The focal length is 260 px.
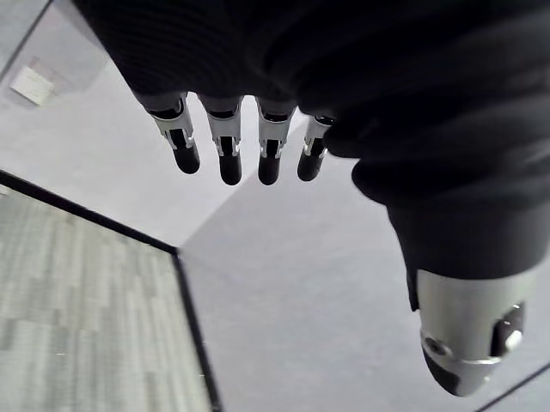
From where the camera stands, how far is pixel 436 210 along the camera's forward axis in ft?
0.23

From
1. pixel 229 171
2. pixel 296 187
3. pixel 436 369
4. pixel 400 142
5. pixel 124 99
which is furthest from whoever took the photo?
pixel 296 187

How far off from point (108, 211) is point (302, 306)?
2.770ft

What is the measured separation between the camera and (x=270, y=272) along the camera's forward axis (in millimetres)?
1041

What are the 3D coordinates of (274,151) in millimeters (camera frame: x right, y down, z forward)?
(-5, -46, 188)

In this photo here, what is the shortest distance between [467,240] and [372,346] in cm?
73.9

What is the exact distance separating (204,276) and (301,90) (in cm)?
121.0

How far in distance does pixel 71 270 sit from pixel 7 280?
149 millimetres

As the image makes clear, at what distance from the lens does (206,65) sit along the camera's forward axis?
0.249 ft

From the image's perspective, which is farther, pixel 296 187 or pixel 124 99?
pixel 296 187

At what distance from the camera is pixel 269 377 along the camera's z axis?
2.799 ft

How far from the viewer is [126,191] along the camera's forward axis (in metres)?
1.03

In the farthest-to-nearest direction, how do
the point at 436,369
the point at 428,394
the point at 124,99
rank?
the point at 124,99
the point at 428,394
the point at 436,369

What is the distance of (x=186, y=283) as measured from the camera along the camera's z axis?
3.521ft

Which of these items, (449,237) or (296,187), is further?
(296,187)

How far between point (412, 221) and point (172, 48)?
88 mm

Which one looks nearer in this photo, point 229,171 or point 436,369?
point 436,369

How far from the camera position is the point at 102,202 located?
1010 millimetres

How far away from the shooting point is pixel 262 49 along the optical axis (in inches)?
2.37

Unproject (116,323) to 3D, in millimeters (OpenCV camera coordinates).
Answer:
(-461, 301, 725)

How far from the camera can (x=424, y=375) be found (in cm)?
60.8

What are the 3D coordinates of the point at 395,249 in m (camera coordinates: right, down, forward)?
(0.338, 0.102, 0.773)

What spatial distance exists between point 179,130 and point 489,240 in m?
0.15
